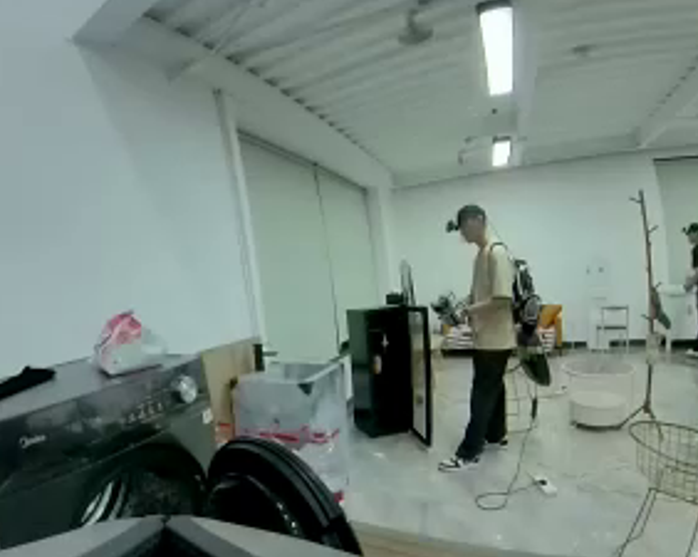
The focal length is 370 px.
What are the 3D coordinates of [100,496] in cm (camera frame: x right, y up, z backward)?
(-43.6, -42.0, -51.8)

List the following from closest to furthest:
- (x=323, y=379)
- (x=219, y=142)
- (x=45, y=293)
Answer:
(x=45, y=293)
(x=323, y=379)
(x=219, y=142)

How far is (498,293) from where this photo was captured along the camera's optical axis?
252.2cm

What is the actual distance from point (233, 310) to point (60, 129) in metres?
1.399

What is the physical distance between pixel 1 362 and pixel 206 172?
1628 mm

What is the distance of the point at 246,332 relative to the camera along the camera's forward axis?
2297mm

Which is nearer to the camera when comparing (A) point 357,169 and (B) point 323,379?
(B) point 323,379

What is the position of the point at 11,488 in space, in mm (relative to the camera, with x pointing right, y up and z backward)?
(-501, -338, -358)

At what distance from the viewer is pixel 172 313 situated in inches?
65.98

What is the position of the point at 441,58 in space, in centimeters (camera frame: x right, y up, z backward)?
(82.7, 169.9, -299.1)

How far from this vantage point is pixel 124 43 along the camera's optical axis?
156.5 centimetres

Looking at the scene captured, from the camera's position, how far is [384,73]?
3.095 metres

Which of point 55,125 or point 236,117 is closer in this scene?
point 55,125

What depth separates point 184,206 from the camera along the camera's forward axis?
1888 millimetres

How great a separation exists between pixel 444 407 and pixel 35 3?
413.9 centimetres

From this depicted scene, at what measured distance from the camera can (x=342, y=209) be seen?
4702mm

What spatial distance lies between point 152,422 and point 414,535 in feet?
4.753

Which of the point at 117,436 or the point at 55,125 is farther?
the point at 55,125

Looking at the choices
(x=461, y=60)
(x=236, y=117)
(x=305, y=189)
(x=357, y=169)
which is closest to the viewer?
(x=236, y=117)

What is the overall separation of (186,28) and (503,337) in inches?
105.54

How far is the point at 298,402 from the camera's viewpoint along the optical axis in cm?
181.2

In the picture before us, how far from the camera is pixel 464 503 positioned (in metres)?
1.983

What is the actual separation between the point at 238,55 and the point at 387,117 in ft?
6.598
